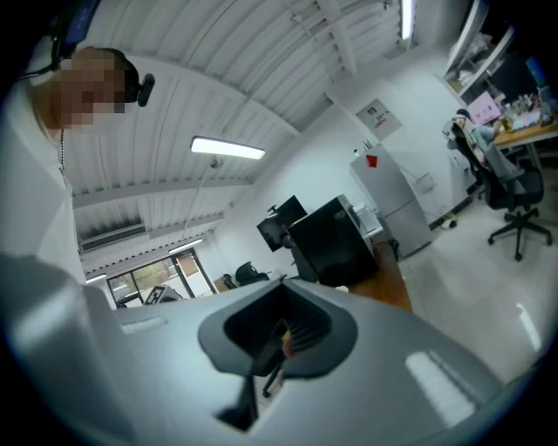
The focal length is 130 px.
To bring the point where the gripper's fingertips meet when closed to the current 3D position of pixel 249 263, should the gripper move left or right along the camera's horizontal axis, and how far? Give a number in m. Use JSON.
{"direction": "left", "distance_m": 0.276}

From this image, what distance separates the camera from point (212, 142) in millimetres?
1319

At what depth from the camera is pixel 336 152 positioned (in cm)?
203.2

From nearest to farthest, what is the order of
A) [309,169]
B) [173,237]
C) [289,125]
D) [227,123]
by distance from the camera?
[227,123] < [289,125] < [309,169] < [173,237]

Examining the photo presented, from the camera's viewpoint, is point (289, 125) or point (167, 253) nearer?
point (289, 125)

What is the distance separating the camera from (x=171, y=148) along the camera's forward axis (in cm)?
134.0

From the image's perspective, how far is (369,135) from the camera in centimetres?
157.1

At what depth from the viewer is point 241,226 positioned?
12.678ft

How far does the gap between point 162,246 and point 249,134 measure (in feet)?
15.459

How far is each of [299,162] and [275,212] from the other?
109.2 centimetres

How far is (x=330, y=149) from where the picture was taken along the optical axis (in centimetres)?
208.0

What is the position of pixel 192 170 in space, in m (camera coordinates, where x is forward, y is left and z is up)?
(1.941, 1.518, 0.829)

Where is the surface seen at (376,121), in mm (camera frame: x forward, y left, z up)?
(1435, -1439, 1456)

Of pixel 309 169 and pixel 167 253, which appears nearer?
pixel 309 169

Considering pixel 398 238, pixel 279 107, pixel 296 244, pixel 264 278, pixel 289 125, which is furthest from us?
pixel 289 125

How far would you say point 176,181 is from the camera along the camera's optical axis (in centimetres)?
187.6

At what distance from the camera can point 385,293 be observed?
0.430 m

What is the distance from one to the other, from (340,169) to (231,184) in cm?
227.6

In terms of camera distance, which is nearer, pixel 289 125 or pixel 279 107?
pixel 279 107

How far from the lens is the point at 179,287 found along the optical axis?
149.72 inches

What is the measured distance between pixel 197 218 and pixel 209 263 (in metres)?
2.079

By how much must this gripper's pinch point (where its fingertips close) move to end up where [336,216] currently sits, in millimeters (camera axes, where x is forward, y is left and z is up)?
(541, -295, 63)

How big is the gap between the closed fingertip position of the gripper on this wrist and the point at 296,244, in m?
0.725

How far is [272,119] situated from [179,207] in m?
2.667

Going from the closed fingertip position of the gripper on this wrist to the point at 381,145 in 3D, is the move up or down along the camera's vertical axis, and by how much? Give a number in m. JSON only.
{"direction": "up", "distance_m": 0.960}

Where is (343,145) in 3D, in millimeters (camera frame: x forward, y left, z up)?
(1925, -1075, 1241)

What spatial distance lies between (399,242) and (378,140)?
4.856ft
